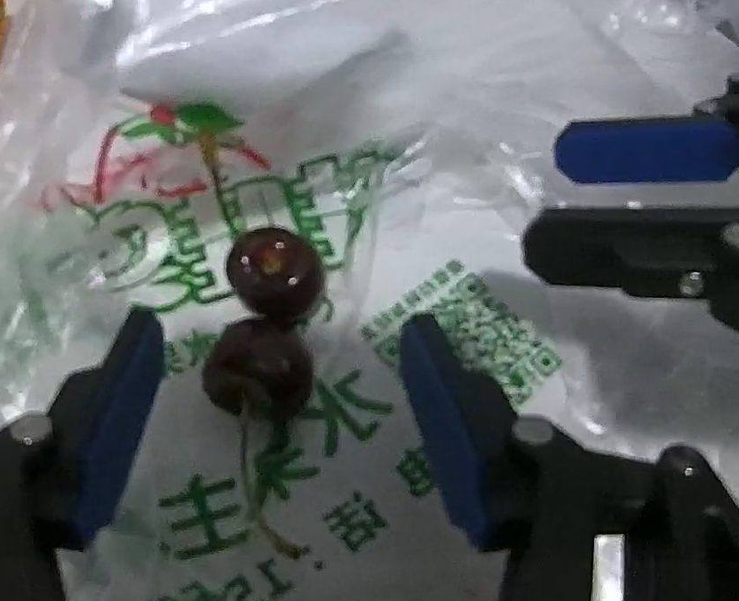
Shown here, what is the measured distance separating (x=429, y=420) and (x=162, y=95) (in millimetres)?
91

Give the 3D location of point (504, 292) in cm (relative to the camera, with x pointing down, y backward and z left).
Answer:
(-0.2, -17.2, -4.3)

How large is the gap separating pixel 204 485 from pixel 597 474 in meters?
0.10

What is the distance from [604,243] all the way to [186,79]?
10.1 cm

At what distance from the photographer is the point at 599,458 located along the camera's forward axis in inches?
3.24

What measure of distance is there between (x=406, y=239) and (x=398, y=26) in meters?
0.07

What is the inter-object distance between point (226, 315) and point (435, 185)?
0.08m

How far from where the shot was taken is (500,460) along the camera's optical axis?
8.1cm

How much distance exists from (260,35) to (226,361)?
80mm

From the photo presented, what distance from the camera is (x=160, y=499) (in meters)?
0.13

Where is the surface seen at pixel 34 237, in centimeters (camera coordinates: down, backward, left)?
(-1.3, -12.1, 8.6)

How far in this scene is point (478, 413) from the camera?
0.09 metres

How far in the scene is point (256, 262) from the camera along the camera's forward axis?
143 mm

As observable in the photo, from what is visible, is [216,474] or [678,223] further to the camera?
[216,474]

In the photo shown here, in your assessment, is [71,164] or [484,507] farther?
[71,164]

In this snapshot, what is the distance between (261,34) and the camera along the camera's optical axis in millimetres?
116

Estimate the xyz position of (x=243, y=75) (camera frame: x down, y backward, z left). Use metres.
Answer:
(-0.053, -0.119, 0.029)

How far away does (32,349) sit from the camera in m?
0.13

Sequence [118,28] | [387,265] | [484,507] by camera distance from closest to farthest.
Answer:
[484,507] → [118,28] → [387,265]

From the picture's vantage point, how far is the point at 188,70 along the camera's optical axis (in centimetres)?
11.0

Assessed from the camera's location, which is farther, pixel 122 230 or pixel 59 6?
pixel 122 230

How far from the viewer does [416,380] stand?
113 mm

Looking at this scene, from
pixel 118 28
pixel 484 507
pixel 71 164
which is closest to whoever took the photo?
pixel 484 507
